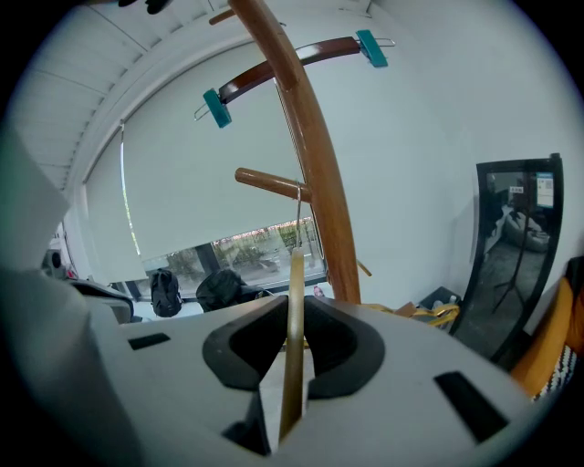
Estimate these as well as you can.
Let me know whether the brown coat stand at (x=314, y=155) is farther from the camera than 60 mm. Yes or no?
=> Yes.
Tell me how far into the scene point (x=212, y=185) sits, measured from the camera. A rough figure will do. Answer in a sentence.
=> Seen from the camera, point (x=212, y=185) lies at a depth of 830 mm.
nearer the camera? point (x=385, y=187) or point (x=389, y=304)
Answer in a sentence.
=> Looking at point (x=385, y=187) and point (x=389, y=304), the camera sits closer to point (x=385, y=187).
What's the distance between the brown coat stand at (x=314, y=155) and point (x=264, y=183)? A rough figure will do. Answer in a sentence.
=> The Euclidean distance from the brown coat stand at (x=314, y=155) to point (x=264, y=183) measures 58 mm.
How far into the scene is point (x=349, y=166), counting from the camera? A rough figure will do. Answer in a sentence.
=> Point (x=349, y=166) sits 584 mm from the camera.
Between point (x=385, y=187) and point (x=349, y=166), what's the distance? A rough figure will do. Answer in a sentence.
=> From point (x=385, y=187) to point (x=349, y=166) it is 214 mm.
